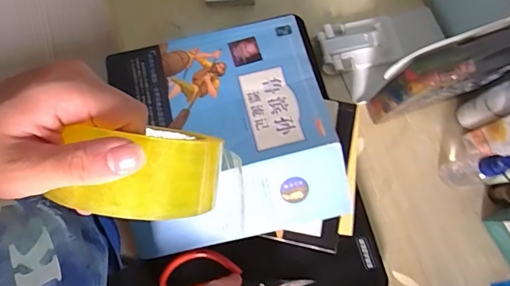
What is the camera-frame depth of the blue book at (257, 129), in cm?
45.5
